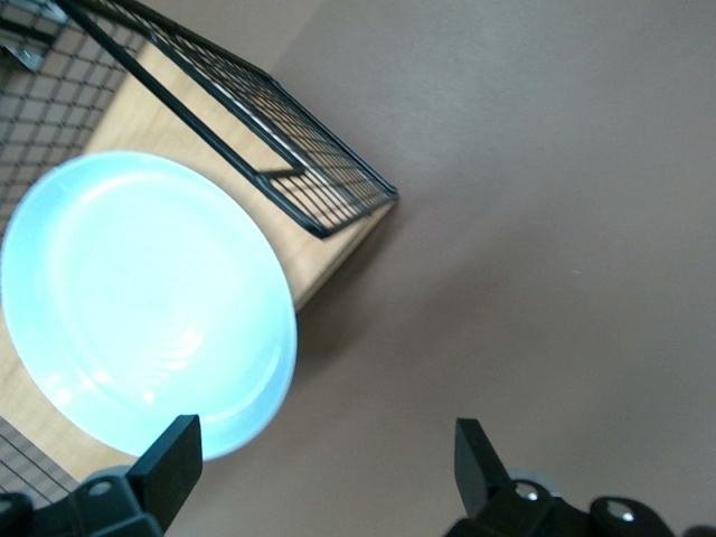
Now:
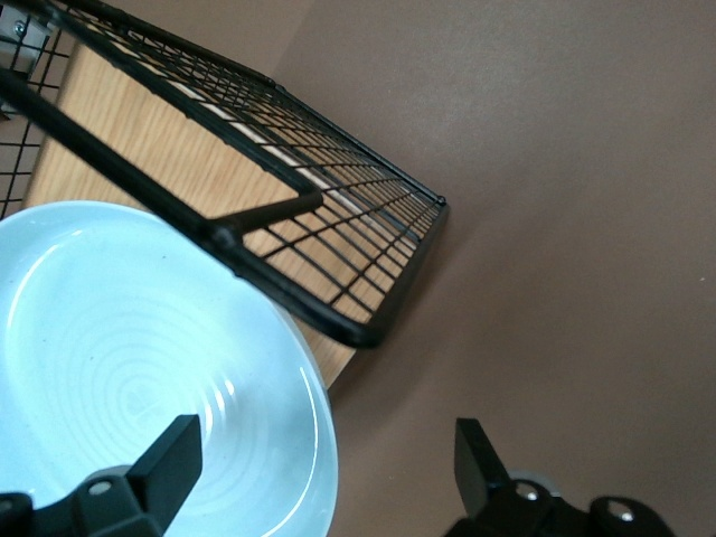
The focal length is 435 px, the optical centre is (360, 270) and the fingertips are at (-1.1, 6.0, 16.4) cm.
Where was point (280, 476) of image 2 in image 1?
[256, 355]
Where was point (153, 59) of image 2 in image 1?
[197, 63]
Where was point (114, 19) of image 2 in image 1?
[169, 28]
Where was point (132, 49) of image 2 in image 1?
[185, 56]
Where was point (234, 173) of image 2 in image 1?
[247, 148]
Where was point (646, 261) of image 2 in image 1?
[540, 253]
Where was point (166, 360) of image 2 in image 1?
[180, 274]
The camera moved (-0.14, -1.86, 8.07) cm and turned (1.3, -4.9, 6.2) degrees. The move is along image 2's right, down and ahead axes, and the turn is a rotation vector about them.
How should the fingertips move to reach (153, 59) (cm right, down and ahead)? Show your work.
In image 1: (197, 63)
Lens distortion: small
Corrected for the turn = (197, 63) rotated by (-1.3, 4.9, -6.2) degrees = (220, 97)
Shift in x = 220 - 153 = 67 px
Pixels from centre = 220 - 360 = -140 px
Depth = (focal length * move right - pixels from centre * move ahead) / shift = (435 * (-0.14) - (-140) * 8.07) / 67 = (-60.9 - (-1129.8)) / 67 = 1068.9 / 67 = 16.0 cm
Right of the camera ~ -7.7 cm
Down from the camera ~ -7.9 cm
From the fingertips = (right, down, depth) - fingertips = (-7.7, -7.9, 16.0) - (-1.1, 6.0, 16.4) = (-6.6, -13.9, -0.4) cm
Between the fingers? no
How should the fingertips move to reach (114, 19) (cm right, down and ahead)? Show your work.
In image 1: (169, 28)
Lens distortion: small
Corrected for the turn = (169, 28) rotated by (-1.3, 4.9, -6.2) degrees = (191, 68)
Shift in x = 191 - 114 = 77 px
Pixels from centre = 191 - 360 = -169 px
Depth = (focal length * move right - pixels from centre * move ahead) / shift = (435 * (-0.14) - (-169) * 8.07) / 77 = (-60.9 - (-1363.83)) / 77 = 1302.93 / 77 = 16.9 cm
Right of the camera ~ -9.7 cm
Down from the camera ~ -9.9 cm
From the fingertips = (right, down, depth) - fingertips = (-9.7, -9.9, 16.9) - (-1.1, 6.0, 16.4) = (-8.6, -15.9, 0.5) cm
Between the fingers? no
